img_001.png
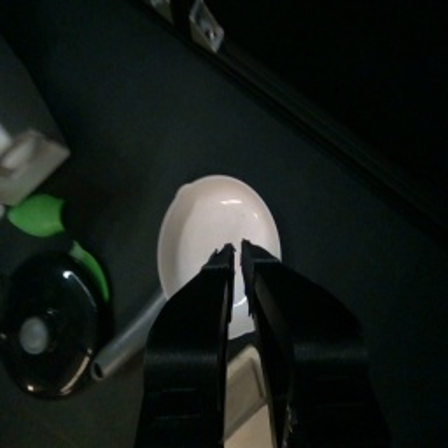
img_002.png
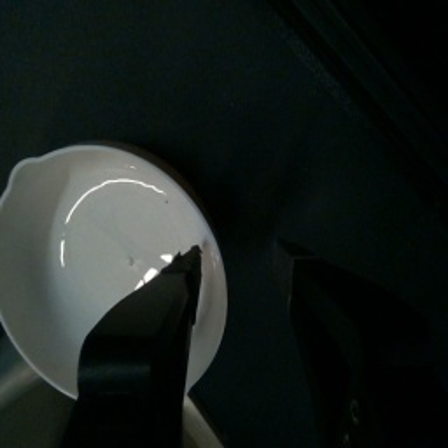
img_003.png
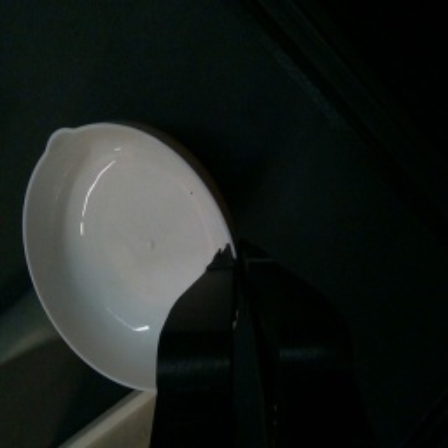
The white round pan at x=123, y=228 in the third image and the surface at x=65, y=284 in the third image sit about 1.7 inches from each other.
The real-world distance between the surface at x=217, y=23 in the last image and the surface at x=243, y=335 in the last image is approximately 5.8 inches.
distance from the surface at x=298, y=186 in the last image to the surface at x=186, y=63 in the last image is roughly 3.3 inches
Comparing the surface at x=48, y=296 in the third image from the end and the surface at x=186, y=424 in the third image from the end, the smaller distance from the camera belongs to the surface at x=186, y=424 in the third image from the end.
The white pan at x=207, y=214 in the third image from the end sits 10.8 inches from the camera.
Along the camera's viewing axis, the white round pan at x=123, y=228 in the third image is 6.4 inches out.
